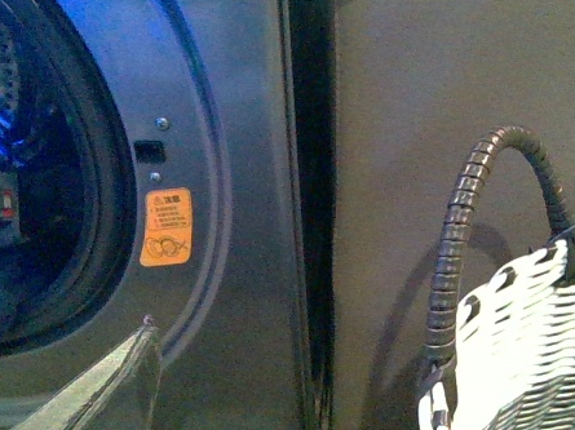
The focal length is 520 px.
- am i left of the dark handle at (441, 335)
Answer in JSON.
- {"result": true}
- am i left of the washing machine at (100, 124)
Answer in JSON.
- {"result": false}
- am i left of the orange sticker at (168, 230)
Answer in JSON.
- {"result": false}
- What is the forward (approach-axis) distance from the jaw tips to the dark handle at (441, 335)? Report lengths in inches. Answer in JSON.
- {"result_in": 3.2}
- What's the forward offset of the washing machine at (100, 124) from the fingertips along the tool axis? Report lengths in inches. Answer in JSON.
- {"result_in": 8.9}
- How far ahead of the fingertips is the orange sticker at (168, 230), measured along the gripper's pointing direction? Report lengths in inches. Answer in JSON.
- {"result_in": 8.7}
